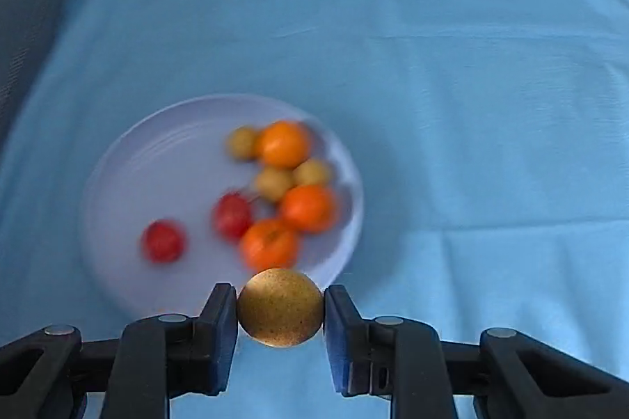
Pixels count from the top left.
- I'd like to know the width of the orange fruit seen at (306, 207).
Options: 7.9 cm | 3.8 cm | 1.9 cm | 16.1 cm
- 3.8 cm
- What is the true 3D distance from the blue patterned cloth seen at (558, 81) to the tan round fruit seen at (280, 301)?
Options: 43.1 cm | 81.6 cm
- 43.1 cm
